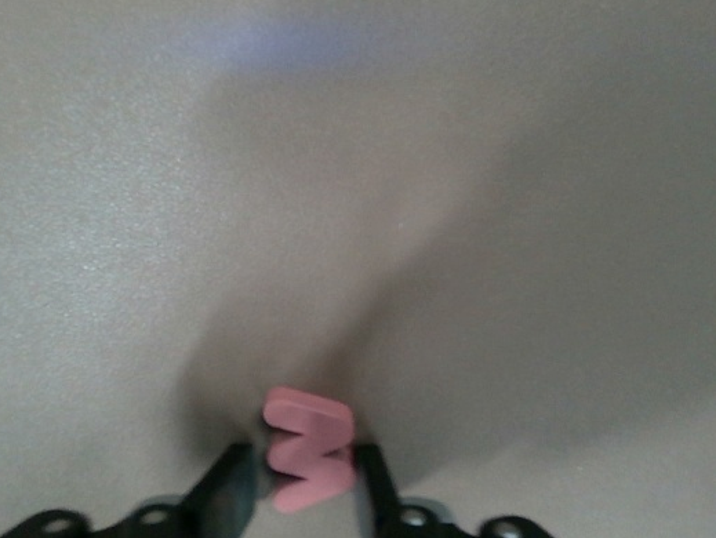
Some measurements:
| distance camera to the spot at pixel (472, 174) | 13.4 cm |
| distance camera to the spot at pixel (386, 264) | 13.9 cm |
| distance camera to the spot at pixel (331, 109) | 13.0 cm |
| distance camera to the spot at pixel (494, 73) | 12.9 cm |
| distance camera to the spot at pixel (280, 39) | 12.5 cm |
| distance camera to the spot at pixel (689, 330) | 14.6 cm |
